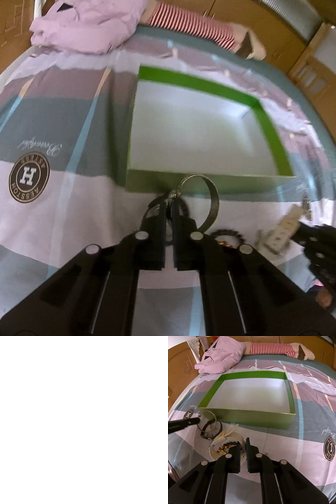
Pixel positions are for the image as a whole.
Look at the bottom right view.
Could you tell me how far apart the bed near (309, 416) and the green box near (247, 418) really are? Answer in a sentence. A string stretched from the bed near (309, 416) to the green box near (247, 418) would measure 212 mm.
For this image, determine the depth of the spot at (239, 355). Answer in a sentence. The spot at (239, 355) lies at roughly 548 mm from the camera.
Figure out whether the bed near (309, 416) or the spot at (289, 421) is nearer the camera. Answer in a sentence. Of the two, the spot at (289, 421) and the bed near (309, 416), the one nearest the camera is the spot at (289, 421).
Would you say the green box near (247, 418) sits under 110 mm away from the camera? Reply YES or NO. NO
